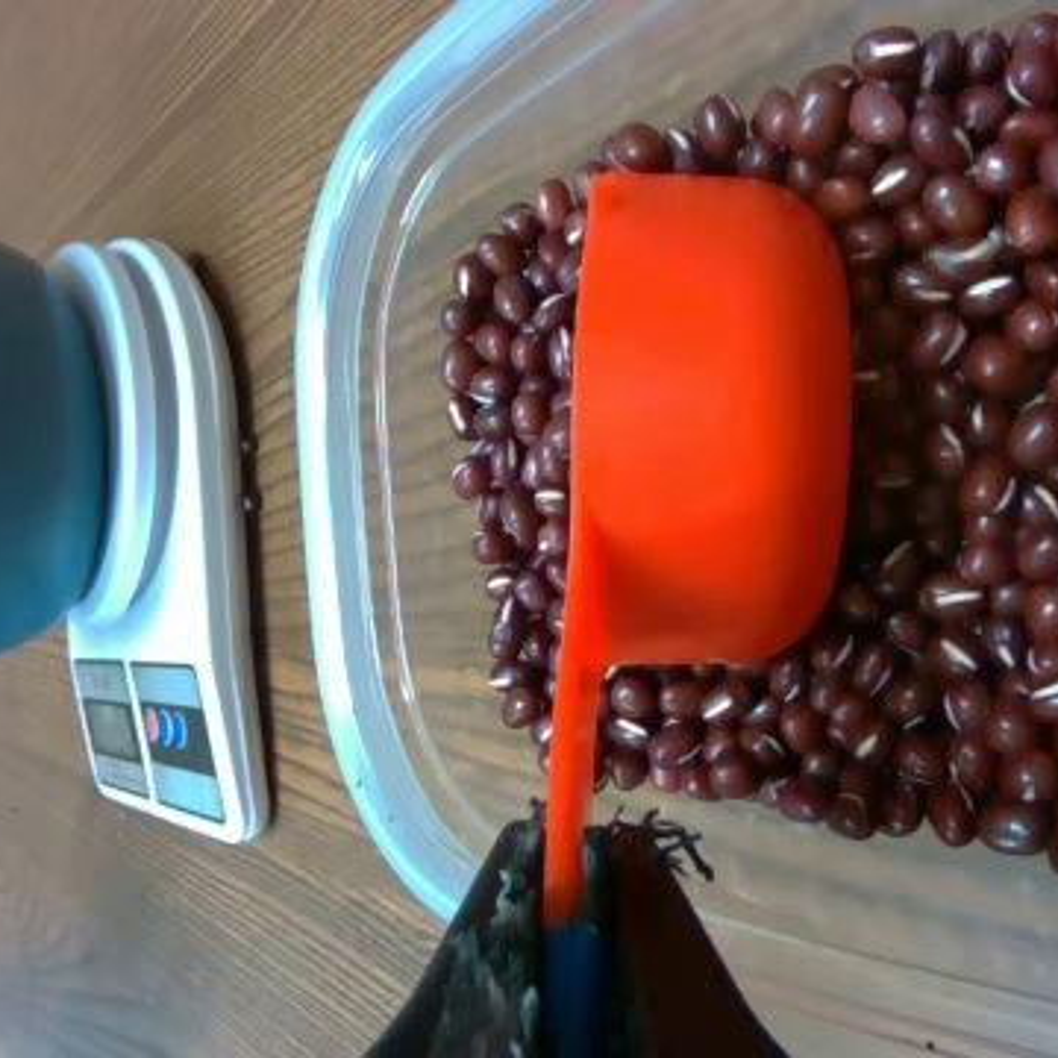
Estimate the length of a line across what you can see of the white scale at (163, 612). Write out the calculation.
Physical span ≈ 21.5 cm
Edges: (131, 239), (176, 825)
Apparent span = √((176 - 131)² + (825 - 239)²) = 588 px
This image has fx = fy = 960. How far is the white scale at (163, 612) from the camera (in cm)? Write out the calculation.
Distance from the camera = focal length · physical span / apparent span = 960 · 21.5 / 588 = 35.1 cm
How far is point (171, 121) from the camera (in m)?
0.380
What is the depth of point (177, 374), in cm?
31.6
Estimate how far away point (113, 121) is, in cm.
43.0
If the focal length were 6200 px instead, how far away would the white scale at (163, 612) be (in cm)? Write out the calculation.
Distance from the camera = focal length · physical span / apparent span = 6200 · 21.5 / 588 = 226.7 cm
